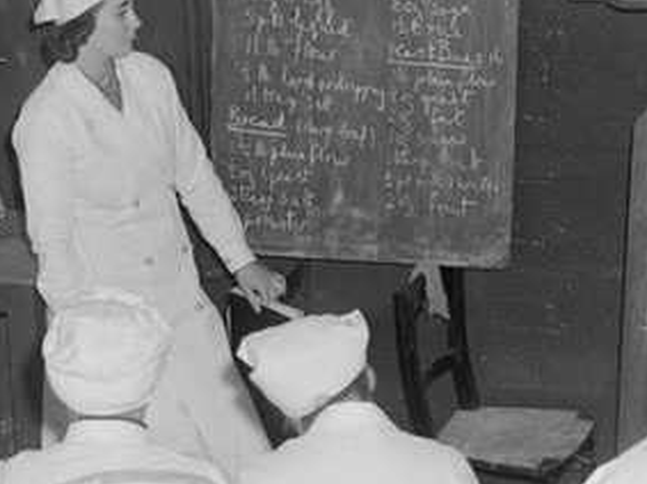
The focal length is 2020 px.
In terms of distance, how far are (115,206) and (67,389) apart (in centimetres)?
190

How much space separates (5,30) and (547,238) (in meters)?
1.69

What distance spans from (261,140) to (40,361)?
2.98 feet

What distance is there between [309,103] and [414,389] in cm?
97

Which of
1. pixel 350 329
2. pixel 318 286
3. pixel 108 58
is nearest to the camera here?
pixel 350 329

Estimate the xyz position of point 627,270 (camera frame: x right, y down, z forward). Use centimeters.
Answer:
(80, 8, 539)

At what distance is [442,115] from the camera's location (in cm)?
557

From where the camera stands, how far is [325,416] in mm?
3365

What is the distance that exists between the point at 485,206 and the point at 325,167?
1.53ft

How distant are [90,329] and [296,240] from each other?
2578 mm

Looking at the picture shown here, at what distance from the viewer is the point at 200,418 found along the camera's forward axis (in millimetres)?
5184

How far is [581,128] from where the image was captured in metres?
5.56

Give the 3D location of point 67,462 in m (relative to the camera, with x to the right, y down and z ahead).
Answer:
(-0.41, 0.35, 3.23)

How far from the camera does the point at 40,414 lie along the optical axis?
216 inches

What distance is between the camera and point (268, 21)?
5.64 meters

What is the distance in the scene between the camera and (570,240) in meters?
5.66

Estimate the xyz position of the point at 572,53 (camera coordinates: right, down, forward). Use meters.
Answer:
(0.67, -0.51, 5.51)

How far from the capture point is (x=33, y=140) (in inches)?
193

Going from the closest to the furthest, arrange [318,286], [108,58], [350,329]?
[350,329] → [108,58] → [318,286]

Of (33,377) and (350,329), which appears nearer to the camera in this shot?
(350,329)

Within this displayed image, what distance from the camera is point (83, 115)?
4982 mm

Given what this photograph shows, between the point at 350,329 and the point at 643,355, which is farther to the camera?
the point at 643,355
